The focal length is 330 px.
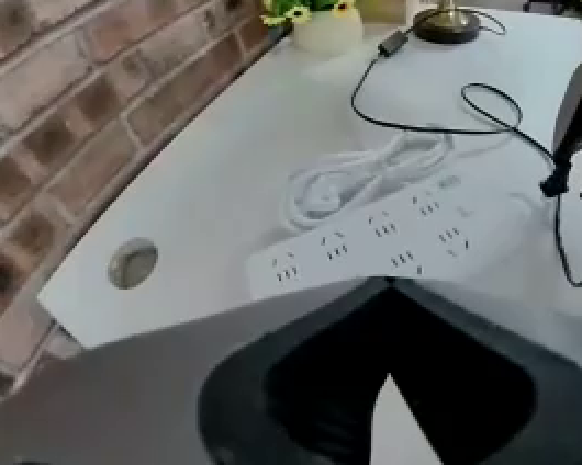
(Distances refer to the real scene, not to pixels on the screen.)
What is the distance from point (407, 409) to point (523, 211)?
202 millimetres

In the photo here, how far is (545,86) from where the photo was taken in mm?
342

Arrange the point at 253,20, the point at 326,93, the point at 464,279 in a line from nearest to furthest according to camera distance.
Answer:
the point at 464,279
the point at 326,93
the point at 253,20

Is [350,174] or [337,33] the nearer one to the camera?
[350,174]

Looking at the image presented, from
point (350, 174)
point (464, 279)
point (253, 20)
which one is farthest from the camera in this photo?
point (253, 20)

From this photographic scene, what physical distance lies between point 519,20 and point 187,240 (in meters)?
0.696

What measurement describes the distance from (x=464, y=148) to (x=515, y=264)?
0.488ft

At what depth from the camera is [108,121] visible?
1.220ft

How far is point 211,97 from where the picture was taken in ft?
1.632

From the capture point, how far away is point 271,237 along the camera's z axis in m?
0.331

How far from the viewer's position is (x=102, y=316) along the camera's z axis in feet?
1.072

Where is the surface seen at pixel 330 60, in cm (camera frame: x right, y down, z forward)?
(5.6, -28.3, 49.7)

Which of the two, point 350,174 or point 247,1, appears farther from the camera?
point 247,1

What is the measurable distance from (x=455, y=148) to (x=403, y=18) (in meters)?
0.368

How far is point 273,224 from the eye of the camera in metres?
0.340

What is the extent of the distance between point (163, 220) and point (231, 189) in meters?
0.082

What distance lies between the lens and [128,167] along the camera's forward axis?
42.0 cm

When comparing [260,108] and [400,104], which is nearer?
[400,104]

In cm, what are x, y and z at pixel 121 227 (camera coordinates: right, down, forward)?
(-19.2, 0.1, 38.6)

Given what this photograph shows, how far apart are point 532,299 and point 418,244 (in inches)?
4.14

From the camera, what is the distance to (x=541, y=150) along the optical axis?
0.294 metres

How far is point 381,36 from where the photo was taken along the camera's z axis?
0.515m

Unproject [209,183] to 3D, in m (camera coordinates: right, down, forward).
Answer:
(-0.095, -0.054, 0.394)
